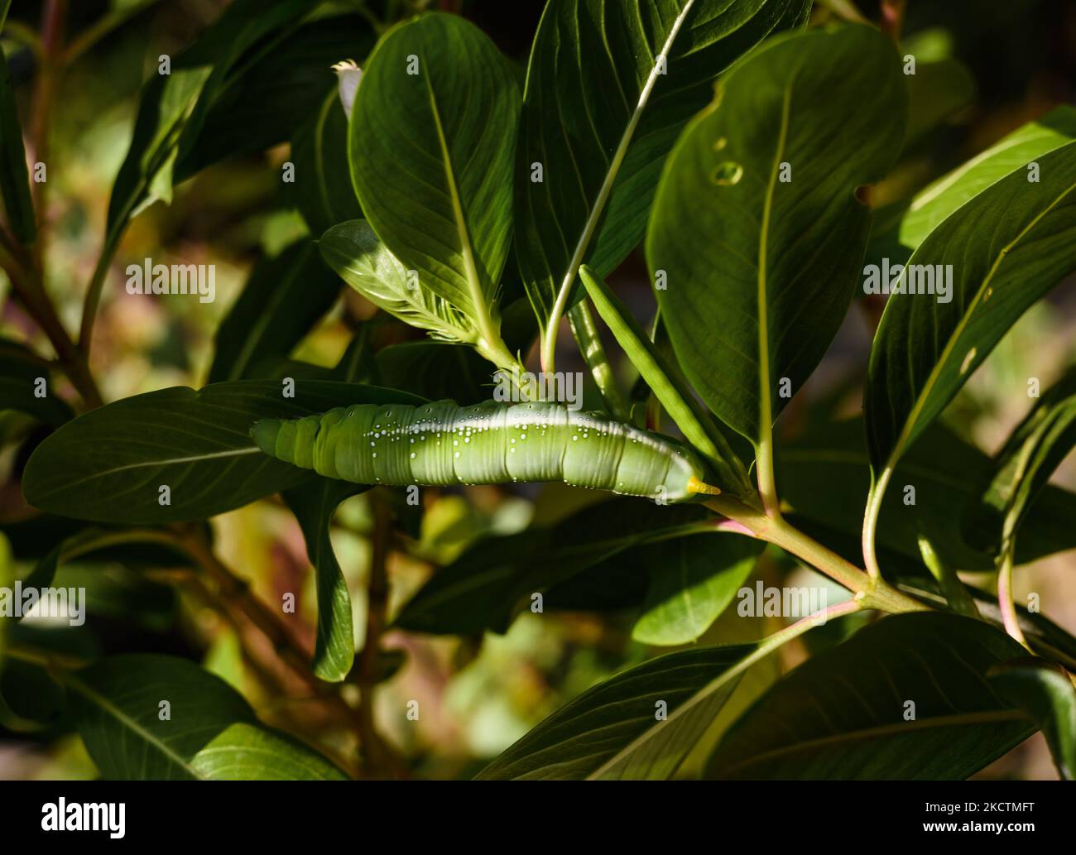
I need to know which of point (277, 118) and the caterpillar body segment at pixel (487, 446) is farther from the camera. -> Point (277, 118)
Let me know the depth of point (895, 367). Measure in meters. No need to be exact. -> Around 0.18 meters
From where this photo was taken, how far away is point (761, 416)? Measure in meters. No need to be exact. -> Around 0.18 meters
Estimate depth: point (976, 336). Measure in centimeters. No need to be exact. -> Around 18 centimeters
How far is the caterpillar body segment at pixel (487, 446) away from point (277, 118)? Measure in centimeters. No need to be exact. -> Around 10 centimeters
